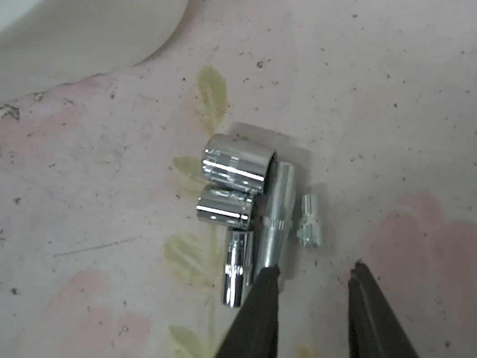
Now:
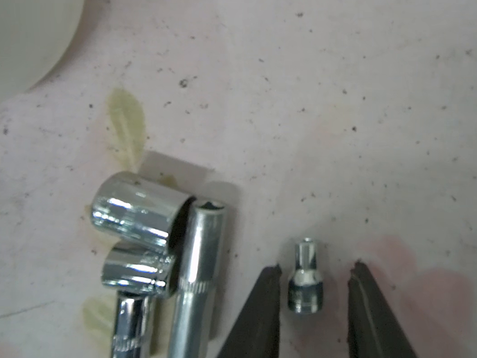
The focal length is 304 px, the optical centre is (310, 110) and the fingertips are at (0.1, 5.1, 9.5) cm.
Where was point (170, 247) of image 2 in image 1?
[264, 189]
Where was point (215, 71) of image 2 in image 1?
[286, 56]
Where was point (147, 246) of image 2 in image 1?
[242, 189]
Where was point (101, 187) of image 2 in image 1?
[208, 142]
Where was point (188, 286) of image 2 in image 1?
[270, 224]
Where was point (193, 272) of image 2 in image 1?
[274, 212]
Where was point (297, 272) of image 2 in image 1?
[345, 218]
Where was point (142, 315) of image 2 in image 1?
[244, 247]
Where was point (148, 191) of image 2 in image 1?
[245, 146]
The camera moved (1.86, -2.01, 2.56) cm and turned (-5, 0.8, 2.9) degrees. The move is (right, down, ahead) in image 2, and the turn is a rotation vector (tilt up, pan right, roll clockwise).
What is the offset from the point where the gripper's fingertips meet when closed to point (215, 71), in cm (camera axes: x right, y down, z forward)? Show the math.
Match in image 1: (286, 56)
Lens distortion: small
Without the rotation = (286, 56) rotated by (5, -0.8, -2.9) degrees = (278, 29)
Disparity in x = 278 - 215 = 63 px
Pixels from centre = 278 - 310 = -32 px
Depth = (focal length * move right - pixels from centre * move ahead) / disparity = (304 * 1.86 - (-32) * 2.56) / 63 = (565.44 - (-81.92)) / 63 = 647.36 / 63 = 10.3 cm
Right of the camera = (x - centre x) * depth / focal length = (215 - 310) * 10.3 / 304 = -3.2 cm
Down from the camera = (y - centre y) * depth / focal length = (71 - 110) * 10.3 / 304 = -1.3 cm
From the fingertips = (right, down, depth) - fingertips = (-3.2, -1.3, 10.3) - (0.1, 5.1, 9.5) = (-3.3, -6.4, 0.8) cm
Would the fingertips close on that exact spot? no
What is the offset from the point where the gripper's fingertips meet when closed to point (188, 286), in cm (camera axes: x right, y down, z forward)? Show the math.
Match in image 1: (270, 224)
Lens distortion: small
Without the rotation = (270, 224) rotated by (5, -0.8, -2.9) degrees = (272, 197)
Disparity in y = 197 - 286 = -89 px
Pixels from centre = 197 - 110 = 87 px
Depth = (focal length * move down - pixels from centre * move ahead) / disparity = (304 * (-2.01) - 87 * 2.56) / (-89) = (-611.04 - 222.72) / (-89) = -833.76 / (-89) = 9.4 cm
Right of the camera ~ -3.8 cm
Down from the camera ~ 5.1 cm
From the fingertips = (right, down, depth) - fingertips = (-3.8, 5.1, 9.4) - (0.1, 5.1, 9.5) = (-3.9, 0.0, -0.1) cm
Would the fingertips close on that exact spot? maybe
